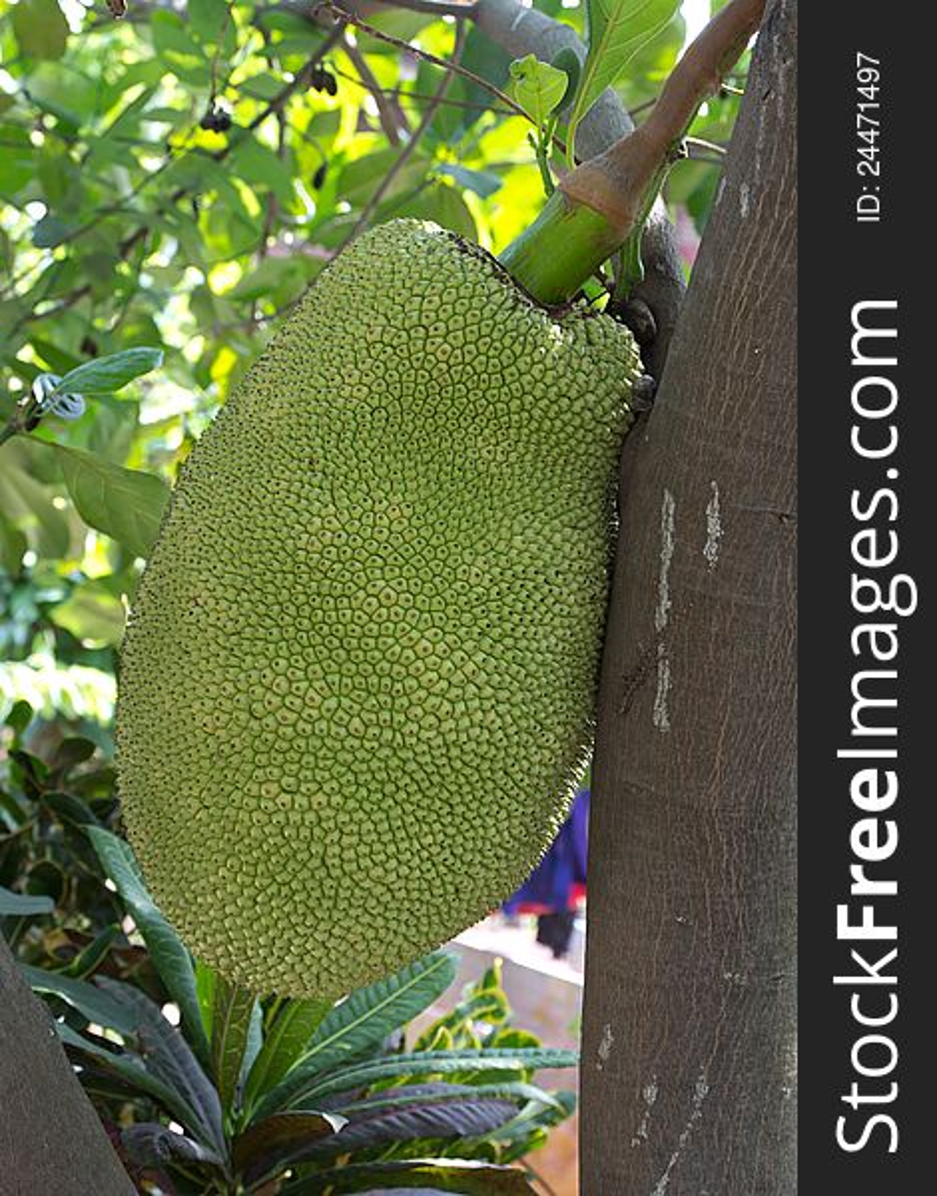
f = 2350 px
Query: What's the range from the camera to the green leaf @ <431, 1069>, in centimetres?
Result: Around 169.8 cm.
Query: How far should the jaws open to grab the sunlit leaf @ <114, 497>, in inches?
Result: Best guess: 2.0 in.
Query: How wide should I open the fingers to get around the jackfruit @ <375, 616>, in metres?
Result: That'd be about 0.256 m.
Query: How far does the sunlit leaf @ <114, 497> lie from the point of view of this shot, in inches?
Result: 63.9 in.
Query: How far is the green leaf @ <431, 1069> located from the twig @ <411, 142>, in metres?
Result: My estimate is 0.751 m.
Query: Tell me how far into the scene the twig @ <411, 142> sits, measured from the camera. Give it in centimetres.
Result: Close to 192.8 cm.
